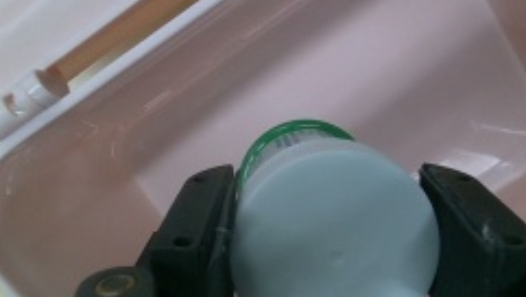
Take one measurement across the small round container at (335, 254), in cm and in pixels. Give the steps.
True span ≈ 3.8 cm
Edges: (236, 226), (436, 247)
Span in pixels = √((436 - 236)² + (247 - 226)²) = 201 px
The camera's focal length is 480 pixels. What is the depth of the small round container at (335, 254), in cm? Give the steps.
Depth = focal length × true span / span in pixels = 480 × 3.8 / 201 = 9.1 cm
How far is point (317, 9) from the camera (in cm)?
23.7
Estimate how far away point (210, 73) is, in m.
0.239
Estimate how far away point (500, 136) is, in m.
0.259
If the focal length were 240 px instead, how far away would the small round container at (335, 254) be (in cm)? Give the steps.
Depth = focal length × true span / span in pixels = 240 × 3.8 / 201 = 4.5 cm
